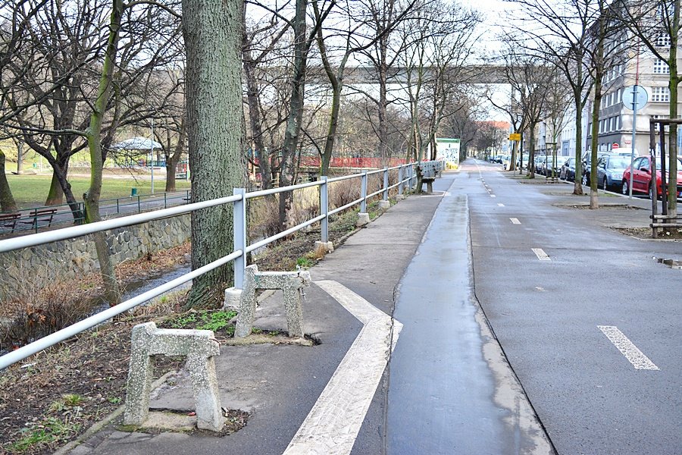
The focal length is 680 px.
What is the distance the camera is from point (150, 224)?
2641 cm

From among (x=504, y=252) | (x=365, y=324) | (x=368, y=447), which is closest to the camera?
(x=368, y=447)

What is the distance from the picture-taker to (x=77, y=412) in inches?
160

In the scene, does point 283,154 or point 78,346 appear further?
point 283,154

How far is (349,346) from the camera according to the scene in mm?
5461

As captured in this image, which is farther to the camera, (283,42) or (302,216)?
(283,42)

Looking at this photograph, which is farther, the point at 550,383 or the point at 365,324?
the point at 365,324

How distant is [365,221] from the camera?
14.6 metres

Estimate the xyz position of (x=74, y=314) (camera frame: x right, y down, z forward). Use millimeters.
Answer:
(-4052, 1320, 10391)

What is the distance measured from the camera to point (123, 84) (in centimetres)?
1808

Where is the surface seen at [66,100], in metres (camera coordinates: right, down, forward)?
(-6.14, -2.84, 15.27)

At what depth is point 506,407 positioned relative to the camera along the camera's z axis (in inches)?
166

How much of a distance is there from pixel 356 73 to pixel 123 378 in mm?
30470

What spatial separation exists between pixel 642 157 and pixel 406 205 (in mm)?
12123

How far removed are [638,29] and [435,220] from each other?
579cm

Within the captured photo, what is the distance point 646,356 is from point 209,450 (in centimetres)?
354

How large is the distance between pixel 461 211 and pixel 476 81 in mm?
26461

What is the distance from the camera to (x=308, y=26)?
1816cm

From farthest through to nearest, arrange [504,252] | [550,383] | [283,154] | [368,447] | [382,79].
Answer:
[382,79] > [283,154] > [504,252] > [550,383] > [368,447]

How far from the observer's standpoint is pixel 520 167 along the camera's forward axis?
172 feet

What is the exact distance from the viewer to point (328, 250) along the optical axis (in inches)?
421

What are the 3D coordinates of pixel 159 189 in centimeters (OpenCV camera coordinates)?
(-1314, -277, 4944)

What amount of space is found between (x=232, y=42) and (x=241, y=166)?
132cm
